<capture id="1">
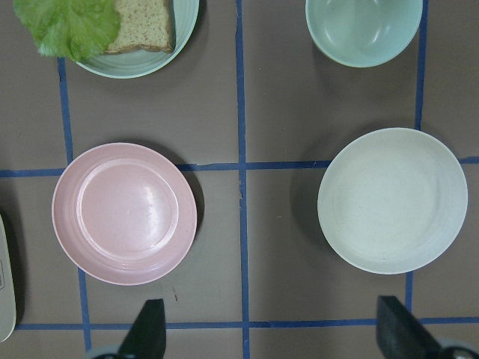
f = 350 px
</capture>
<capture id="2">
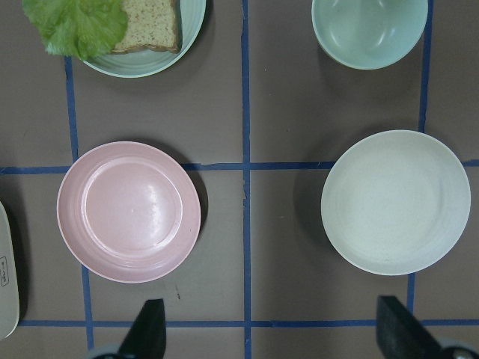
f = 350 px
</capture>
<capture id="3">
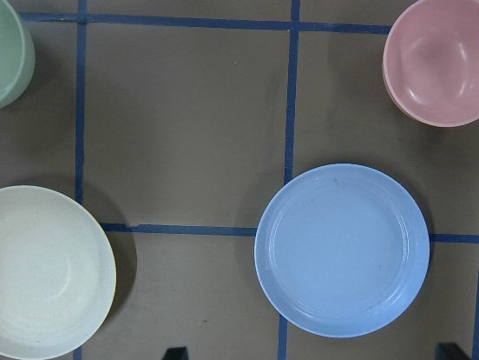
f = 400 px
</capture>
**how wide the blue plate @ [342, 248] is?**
Probably around 8.0 inches.

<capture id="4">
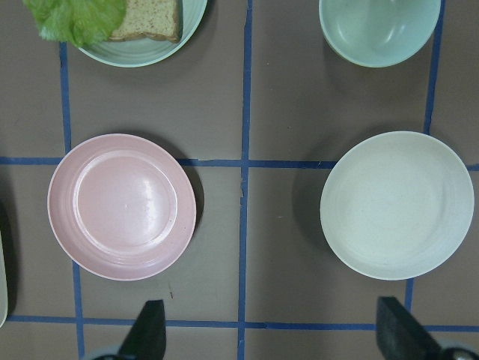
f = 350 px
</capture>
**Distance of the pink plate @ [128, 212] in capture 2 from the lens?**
19.7 inches, roughly.

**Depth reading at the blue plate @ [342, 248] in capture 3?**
Estimated at 18.9 inches.

